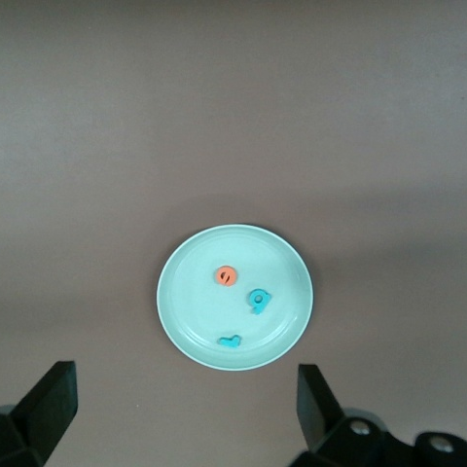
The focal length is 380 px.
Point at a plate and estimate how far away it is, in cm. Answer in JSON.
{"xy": [235, 286], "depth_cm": 49.7}
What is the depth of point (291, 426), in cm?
54.3
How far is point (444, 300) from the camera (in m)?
0.500
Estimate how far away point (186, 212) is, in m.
0.480
